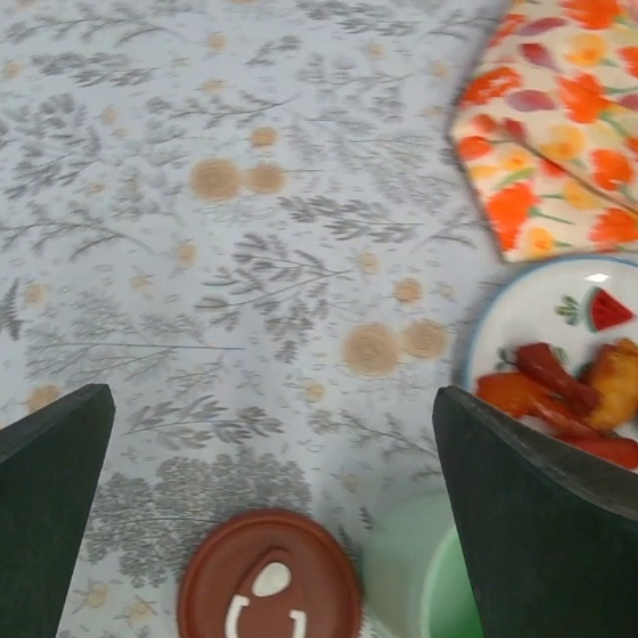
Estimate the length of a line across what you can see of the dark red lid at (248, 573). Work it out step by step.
True size: about 10.5 cm
Edge pixels: (185, 573), (355, 573)
Size in pixels = 355 - 185 = 170 px
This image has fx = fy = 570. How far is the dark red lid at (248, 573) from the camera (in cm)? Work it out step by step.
Depth = focal length * true size / size in pixels = 570 * 10.5 / 170 = 35.2 cm
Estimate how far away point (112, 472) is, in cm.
38.6
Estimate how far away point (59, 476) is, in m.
0.12
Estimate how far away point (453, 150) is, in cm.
46.9
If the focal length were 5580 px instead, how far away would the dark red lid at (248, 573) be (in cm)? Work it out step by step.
Depth = focal length * true size / size in pixels = 5580 * 10.5 / 170 = 344.6 cm
